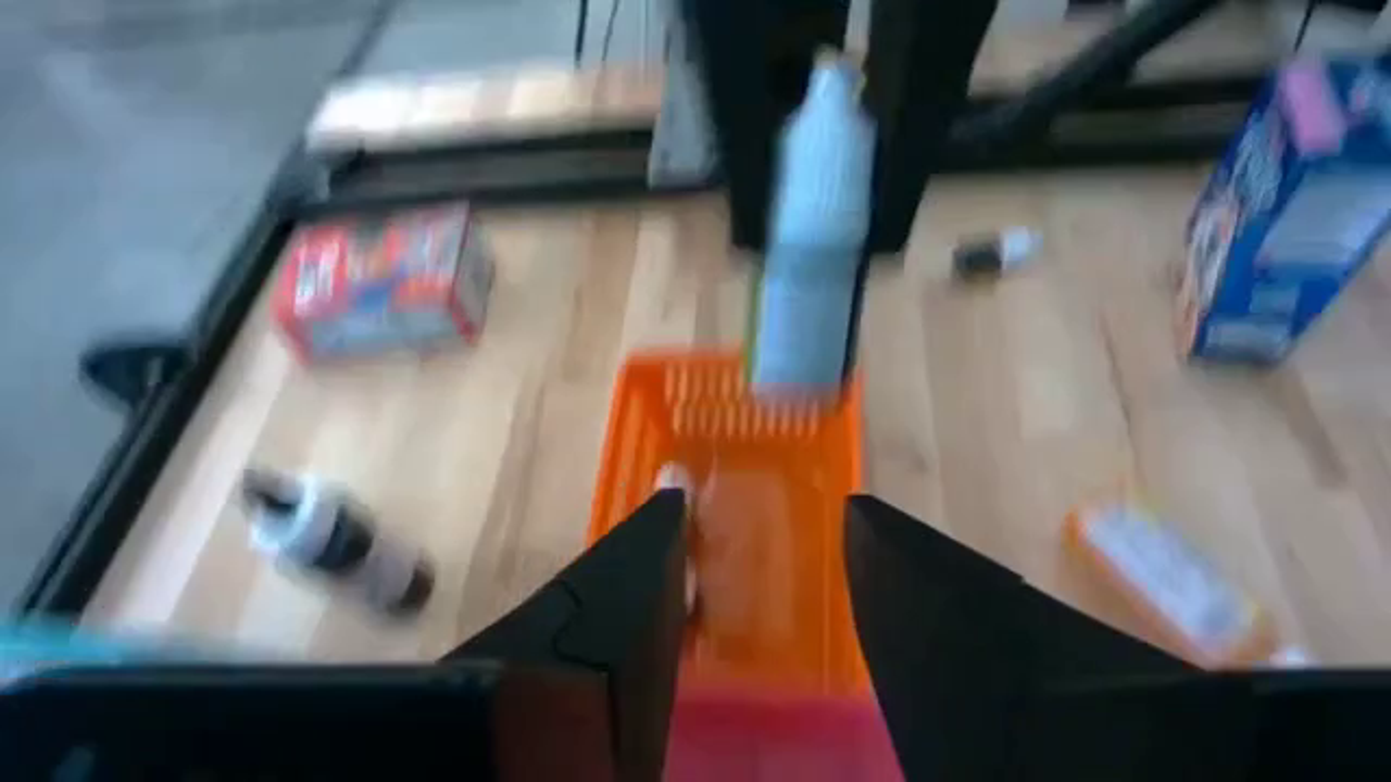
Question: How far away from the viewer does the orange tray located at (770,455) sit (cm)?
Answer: approximately 36.4 cm

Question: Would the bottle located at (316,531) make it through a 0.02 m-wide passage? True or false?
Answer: false

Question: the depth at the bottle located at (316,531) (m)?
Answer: approximately 0.277 m

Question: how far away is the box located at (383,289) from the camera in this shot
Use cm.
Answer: approximately 41.9 cm

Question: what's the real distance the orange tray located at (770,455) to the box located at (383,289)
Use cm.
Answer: approximately 25.0 cm

